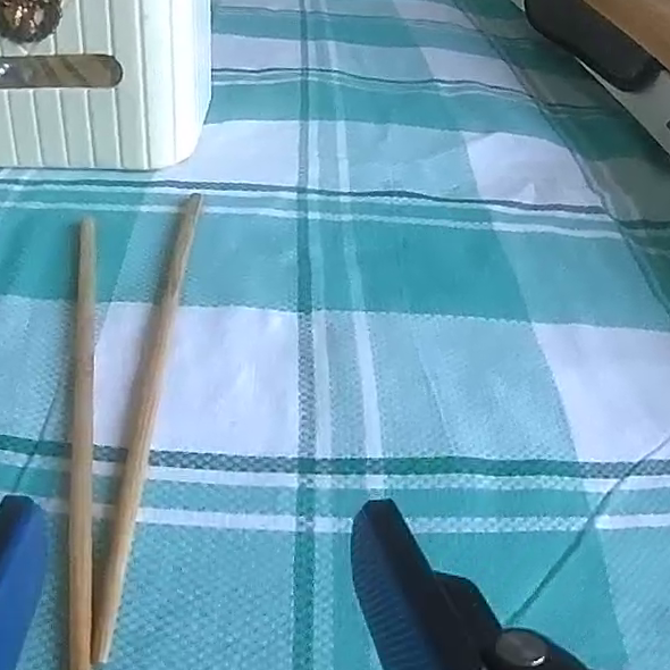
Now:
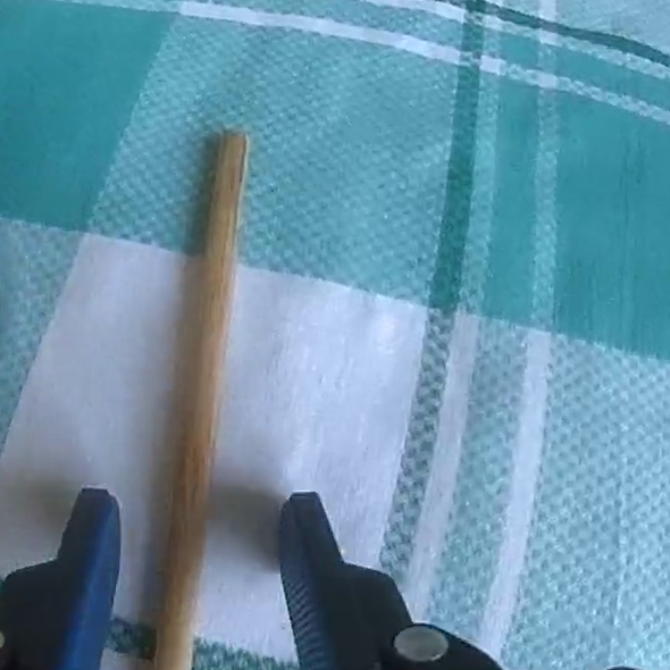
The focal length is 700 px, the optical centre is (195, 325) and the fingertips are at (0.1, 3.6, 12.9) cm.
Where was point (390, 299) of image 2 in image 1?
[276, 311]
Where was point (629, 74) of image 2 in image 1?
[395, 206]
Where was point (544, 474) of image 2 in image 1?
[376, 366]
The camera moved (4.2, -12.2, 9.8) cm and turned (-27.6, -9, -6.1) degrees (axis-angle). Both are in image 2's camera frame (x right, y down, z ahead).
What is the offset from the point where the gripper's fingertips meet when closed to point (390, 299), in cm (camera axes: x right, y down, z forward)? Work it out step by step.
In image 1: (276, 311)
Lens distortion: small
Without the rotation = (276, 311) rotated by (27.6, 9, 6.1) degrees = (434, -48)
Shift in y = -48 - 299 = -347 px
Pixels from centre = -48 - 325 = -373 px
Depth = (focal length · move down - pixels from centre · move ahead) / shift = (700 · (-12.2) - (-373) · 9.8) / (-347) = (-8540 - (-3655.4)) / (-347) = -4884.6 / (-347) = 14.1 cm
Right of the camera = (x - centre x) · depth / focal length = (390 - 195) · 14.1 / 700 = 3.9 cm
Down from the camera = (y - centre y) · depth / focal length = (299 - 325) · 14.1 / 700 = -0.5 cm
From the fingertips = (right, down, depth) - fingertips = (3.9, -0.5, 14.1) - (0.1, 3.6, 12.9) = (3.8, -4.1, 1.2) cm
Between the fingers? no
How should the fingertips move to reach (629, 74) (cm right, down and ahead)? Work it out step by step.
In image 1: (395, 206)
Lens distortion: too large to triangulate
Estimated depth ≈ 15.8 cm
Right of the camera ≈ 12.1 cm
Down from the camera ≈ -7.0 cm
From the fingertips = (right, down, depth) - fingertips = (12.1, -7.0, 15.8) - (0.1, 3.6, 12.9) = (12.0, -10.6, 2.9) cm
Between the fingers? no
